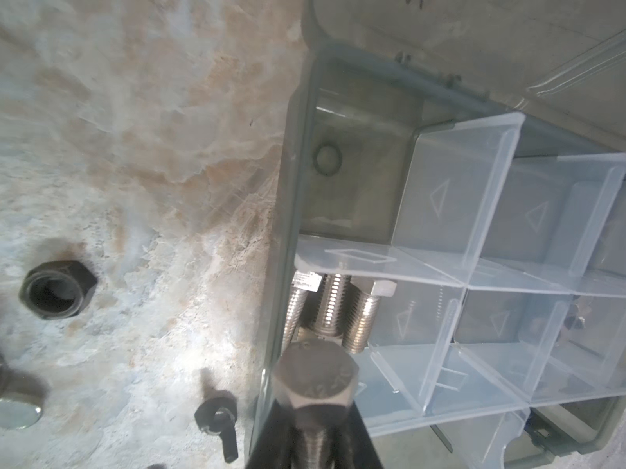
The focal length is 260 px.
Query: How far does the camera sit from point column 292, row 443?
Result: It's about 0.067 m away.
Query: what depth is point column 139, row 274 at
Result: Point column 139, row 274 sits about 0.123 m away.
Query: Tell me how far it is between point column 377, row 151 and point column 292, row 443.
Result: 0.128 m
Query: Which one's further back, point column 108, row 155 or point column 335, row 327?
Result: Point column 335, row 327 is further.
